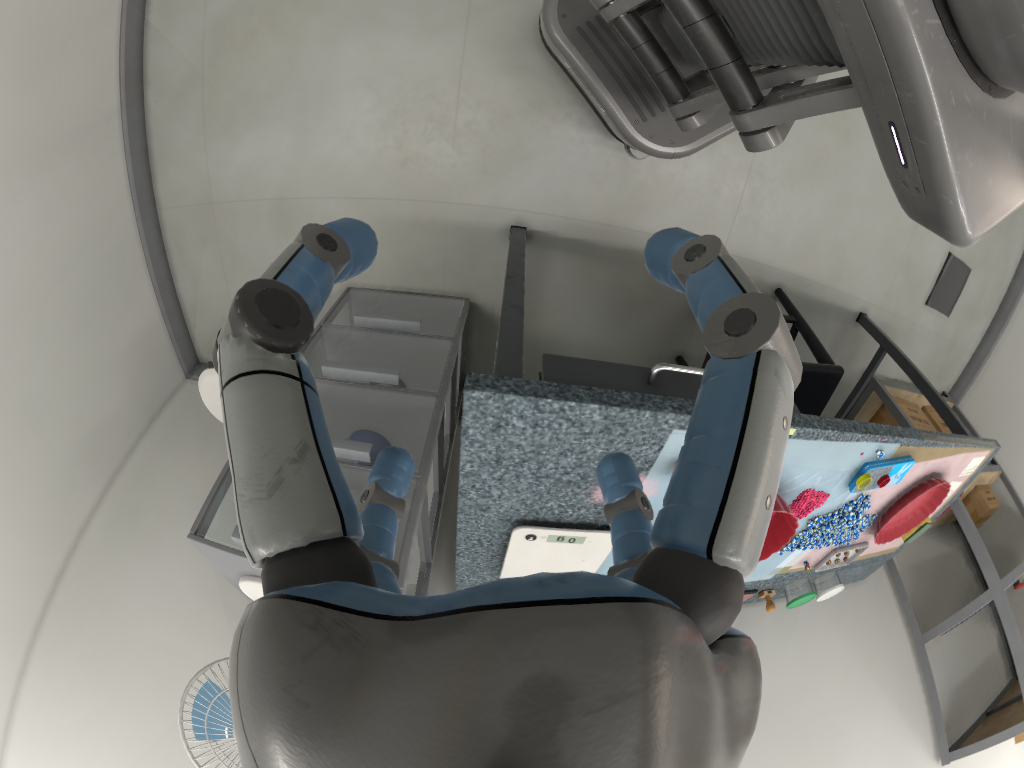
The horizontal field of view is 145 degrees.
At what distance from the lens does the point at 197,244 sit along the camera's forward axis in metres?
1.04

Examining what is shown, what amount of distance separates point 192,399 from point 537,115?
5.043 feet

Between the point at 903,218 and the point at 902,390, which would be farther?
the point at 902,390

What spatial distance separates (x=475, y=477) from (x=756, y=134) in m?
0.53

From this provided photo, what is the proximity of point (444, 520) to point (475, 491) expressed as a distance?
57.9cm

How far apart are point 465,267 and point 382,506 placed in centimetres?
106.6

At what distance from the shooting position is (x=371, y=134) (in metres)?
0.87

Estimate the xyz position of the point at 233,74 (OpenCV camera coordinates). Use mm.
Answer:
(-785, -873, 709)

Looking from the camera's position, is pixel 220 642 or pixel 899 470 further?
pixel 220 642

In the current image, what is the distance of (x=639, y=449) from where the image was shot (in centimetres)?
48.0

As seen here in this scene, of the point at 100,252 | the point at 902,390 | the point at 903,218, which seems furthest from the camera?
the point at 902,390

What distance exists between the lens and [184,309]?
1209 millimetres

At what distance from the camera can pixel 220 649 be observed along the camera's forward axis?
2.112 ft

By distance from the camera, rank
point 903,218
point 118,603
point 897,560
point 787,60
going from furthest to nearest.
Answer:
point 897,560, point 903,218, point 118,603, point 787,60

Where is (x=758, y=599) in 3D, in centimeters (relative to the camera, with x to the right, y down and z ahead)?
(70.7, 61.8, 89.7)

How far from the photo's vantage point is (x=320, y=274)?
0.07 metres

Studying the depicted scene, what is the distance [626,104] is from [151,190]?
148.9cm

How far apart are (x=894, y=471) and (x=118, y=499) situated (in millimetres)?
2031

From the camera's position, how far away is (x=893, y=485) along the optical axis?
0.56 metres

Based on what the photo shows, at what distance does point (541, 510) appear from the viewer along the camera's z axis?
57.0 cm

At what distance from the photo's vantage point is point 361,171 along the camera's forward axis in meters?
0.94

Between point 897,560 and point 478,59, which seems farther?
point 897,560

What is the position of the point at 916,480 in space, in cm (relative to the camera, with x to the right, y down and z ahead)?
(89.1, 21.3, 55.5)
